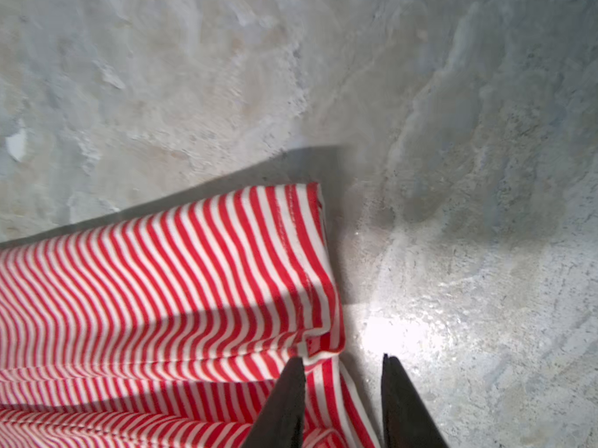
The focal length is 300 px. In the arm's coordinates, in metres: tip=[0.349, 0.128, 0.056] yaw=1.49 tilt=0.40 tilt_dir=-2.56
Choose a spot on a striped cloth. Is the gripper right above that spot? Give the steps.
Striped cloth: at (102, 347)
Spot straight below the gripper: (363, 298)
Error right in the picture ≈ -0.158 m
Error up in the picture ≈ -0.043 m
Picture right, in the arm's axes = (cos(yaw), sin(yaw)) = (cos(1.49), sin(1.49)) = (0.081, 0.997)
Picture up, in the arm's axes = (-sin(yaw), cos(yaw)) = (-0.997, 0.081)
Move = error right × picture right + error up × picture up = -0.158 × (0.081, 0.997) + (-0.043) × (-0.997, 0.081) = (0.030, -0.161) m
Goal = tip + move = (0.349, 0.128) + (0.030, -0.161) = (0.379, -0.033) m
Distance to move = √(0.030² + (-0.161)²) = 0.164 m
Lined up (within 0.02 m)? 0.164 ≥ 0.02, so no
